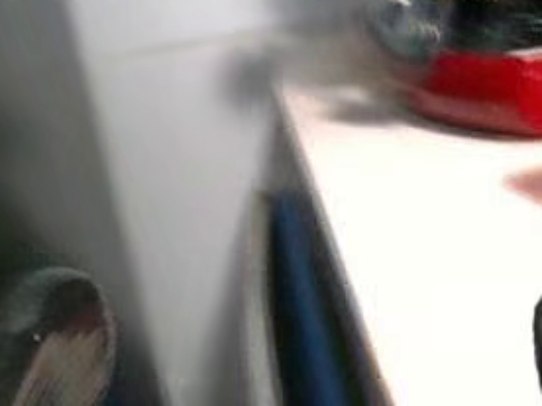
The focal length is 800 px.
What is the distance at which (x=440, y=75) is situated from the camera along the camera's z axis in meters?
0.433

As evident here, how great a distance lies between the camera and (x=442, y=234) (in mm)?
320

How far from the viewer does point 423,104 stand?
0.452 meters

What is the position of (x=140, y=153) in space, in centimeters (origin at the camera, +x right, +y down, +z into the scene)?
(-10.5, -3.9, 63.8)

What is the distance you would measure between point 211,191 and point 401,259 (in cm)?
36.4

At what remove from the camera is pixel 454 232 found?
32.1 centimetres

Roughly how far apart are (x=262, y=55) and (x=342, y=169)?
0.752ft

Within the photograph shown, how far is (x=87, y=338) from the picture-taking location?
0.303ft

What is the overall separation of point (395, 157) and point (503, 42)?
0.289 feet

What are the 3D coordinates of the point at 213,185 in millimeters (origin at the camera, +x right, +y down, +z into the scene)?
(-47, -14, 652)

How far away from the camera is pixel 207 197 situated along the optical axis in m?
0.655

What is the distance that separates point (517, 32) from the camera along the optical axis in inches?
17.55

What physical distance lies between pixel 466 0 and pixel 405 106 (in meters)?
0.077

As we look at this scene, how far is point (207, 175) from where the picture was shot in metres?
0.649

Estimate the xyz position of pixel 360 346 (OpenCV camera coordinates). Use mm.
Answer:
(30, 48, 263)

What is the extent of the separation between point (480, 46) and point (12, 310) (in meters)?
0.384

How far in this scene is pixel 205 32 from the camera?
0.606 meters
